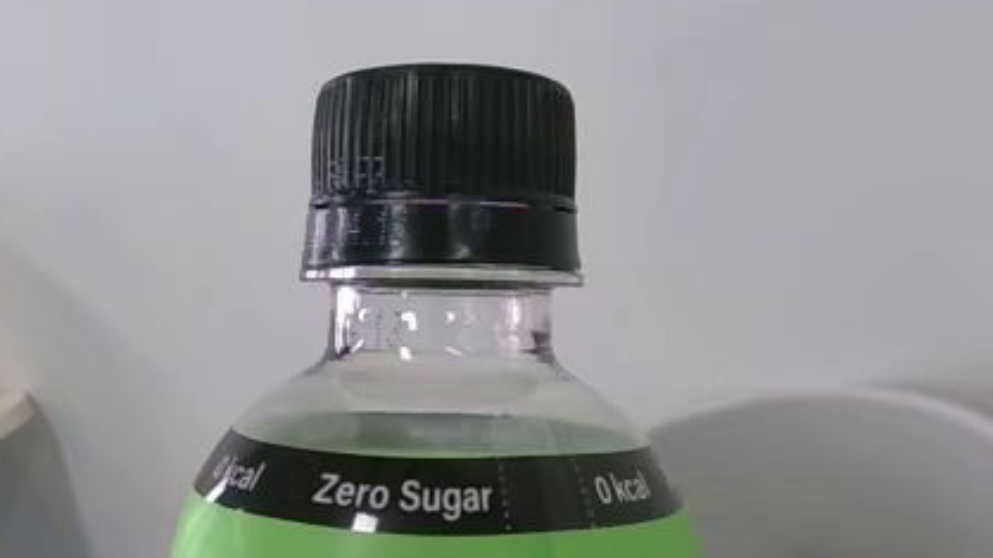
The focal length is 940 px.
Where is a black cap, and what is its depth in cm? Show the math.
Position in the image: (421, 165)
Edges: (441, 65), (441, 264)
Size in the image = 264 - 65 = 199 px
Physical size ≈ 2.3 cm
Depth = focal length × physical size / size in the image = 940 × 2.3 / 199 = 10.9 cm
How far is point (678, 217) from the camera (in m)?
0.39
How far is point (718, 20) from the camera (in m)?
0.35
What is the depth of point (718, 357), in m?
0.42
